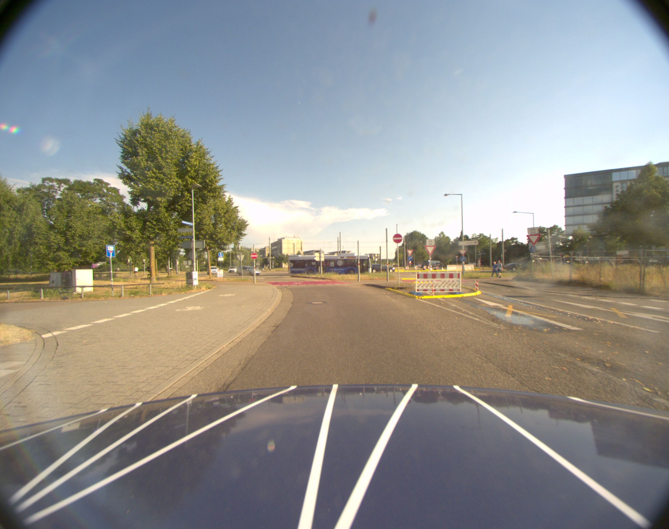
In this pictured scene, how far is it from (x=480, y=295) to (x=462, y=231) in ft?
255

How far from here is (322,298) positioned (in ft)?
38.1

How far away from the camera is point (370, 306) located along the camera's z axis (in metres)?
9.51

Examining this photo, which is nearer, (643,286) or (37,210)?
(643,286)

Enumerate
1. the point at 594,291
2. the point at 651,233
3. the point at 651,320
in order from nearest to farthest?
the point at 651,320, the point at 594,291, the point at 651,233

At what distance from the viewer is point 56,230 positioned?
26019 millimetres

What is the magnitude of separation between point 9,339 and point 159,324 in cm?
294

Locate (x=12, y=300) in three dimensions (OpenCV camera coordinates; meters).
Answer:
(-17.38, 1.76, 12.63)

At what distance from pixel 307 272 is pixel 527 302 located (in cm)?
2722

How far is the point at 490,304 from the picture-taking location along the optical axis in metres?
9.35

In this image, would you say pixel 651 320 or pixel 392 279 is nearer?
pixel 651 320

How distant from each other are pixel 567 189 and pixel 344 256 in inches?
3384

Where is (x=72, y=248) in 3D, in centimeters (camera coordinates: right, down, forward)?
(-2701, -190, 2409)

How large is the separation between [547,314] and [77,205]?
39880mm

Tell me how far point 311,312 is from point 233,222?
2301 cm

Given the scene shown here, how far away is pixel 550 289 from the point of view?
1323 centimetres

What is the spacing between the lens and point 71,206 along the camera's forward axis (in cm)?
2541

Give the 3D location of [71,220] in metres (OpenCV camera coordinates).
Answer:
(-27.80, -4.90, 24.75)

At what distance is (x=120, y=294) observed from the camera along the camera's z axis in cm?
1444

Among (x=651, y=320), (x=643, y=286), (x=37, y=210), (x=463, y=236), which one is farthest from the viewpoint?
(x=463, y=236)

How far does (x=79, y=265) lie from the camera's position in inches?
976

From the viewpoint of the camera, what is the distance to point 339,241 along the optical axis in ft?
182

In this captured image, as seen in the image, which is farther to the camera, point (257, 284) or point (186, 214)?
point (257, 284)
